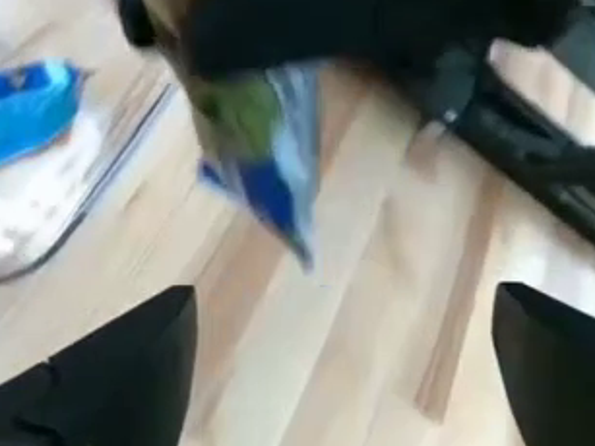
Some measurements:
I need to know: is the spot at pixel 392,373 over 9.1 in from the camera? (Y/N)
Y
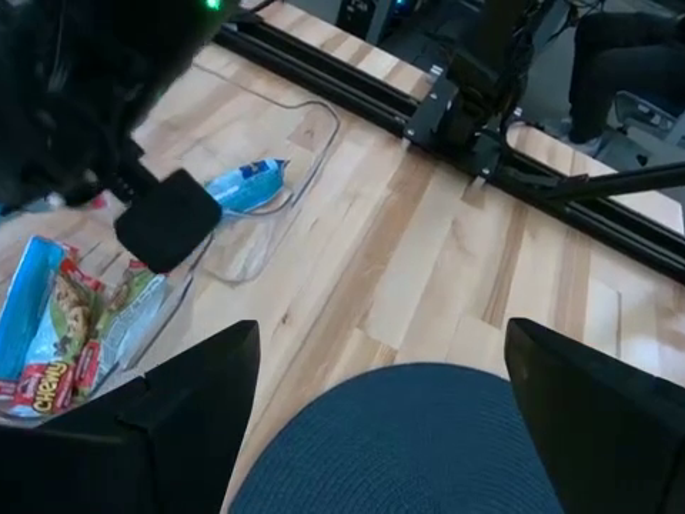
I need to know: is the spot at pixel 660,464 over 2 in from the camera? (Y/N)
Y
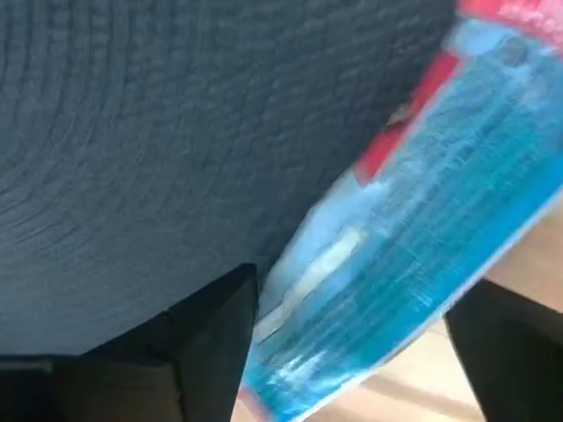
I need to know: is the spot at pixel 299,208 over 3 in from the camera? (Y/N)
Y
